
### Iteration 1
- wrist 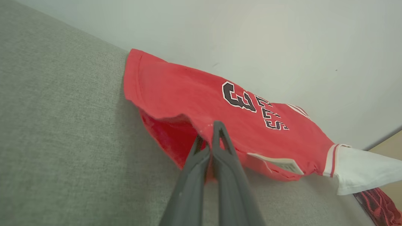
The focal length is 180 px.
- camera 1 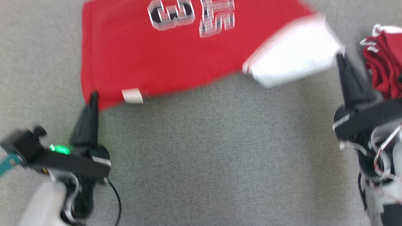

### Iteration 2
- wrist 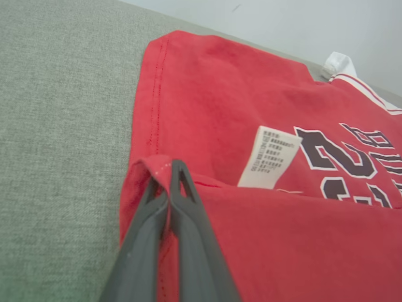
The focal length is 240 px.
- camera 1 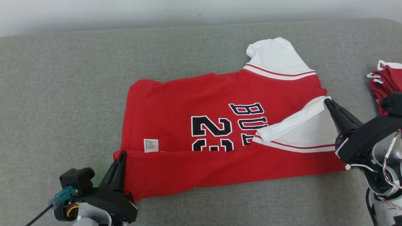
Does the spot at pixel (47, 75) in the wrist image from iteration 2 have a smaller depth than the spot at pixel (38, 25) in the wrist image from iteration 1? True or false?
true

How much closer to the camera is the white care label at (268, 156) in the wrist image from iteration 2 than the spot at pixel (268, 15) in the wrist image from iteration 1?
0.298 m

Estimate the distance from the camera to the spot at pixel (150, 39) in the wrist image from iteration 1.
0.406 m

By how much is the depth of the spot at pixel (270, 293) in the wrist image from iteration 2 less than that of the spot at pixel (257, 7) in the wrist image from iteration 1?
0.293 m

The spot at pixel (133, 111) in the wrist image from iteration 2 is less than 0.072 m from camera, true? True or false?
false

